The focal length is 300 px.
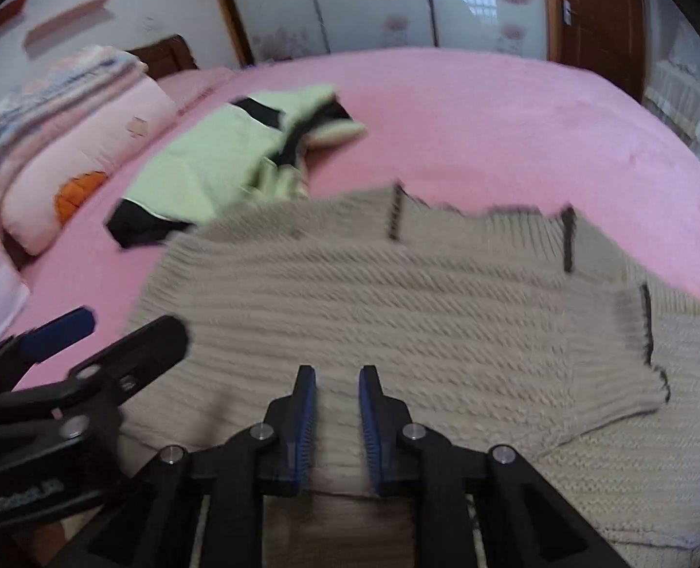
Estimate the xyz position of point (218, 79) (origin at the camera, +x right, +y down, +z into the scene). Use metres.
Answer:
(-0.579, -0.934, 1.019)

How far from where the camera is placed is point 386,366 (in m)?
0.145

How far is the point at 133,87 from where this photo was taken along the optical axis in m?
0.541

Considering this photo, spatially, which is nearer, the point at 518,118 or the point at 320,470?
the point at 320,470

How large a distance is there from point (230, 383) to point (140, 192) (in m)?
0.287

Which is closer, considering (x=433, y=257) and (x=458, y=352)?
(x=458, y=352)

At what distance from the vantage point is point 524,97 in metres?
0.427

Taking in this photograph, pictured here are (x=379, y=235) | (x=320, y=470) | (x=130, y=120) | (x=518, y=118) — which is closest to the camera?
(x=320, y=470)

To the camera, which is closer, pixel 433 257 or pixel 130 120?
pixel 433 257

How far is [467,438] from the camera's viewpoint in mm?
114

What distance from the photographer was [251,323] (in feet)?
0.572

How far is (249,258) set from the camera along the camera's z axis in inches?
8.20

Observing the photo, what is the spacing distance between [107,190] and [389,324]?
711 mm

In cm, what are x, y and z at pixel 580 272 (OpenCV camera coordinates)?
(15.7, -1.0, 15.9)

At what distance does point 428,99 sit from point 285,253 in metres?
0.413

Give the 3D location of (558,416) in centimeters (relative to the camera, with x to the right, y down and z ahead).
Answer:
(10.5, 6.4, 11.1)

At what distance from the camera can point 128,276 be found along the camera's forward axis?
0.262 m

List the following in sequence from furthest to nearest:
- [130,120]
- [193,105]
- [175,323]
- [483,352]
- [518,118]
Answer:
[193,105]
[130,120]
[518,118]
[483,352]
[175,323]

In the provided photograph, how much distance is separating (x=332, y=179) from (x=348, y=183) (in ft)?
0.069

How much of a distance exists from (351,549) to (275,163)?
0.290m

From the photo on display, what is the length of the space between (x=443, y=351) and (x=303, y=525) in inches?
4.37

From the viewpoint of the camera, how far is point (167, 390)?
155 mm

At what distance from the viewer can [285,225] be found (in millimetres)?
218
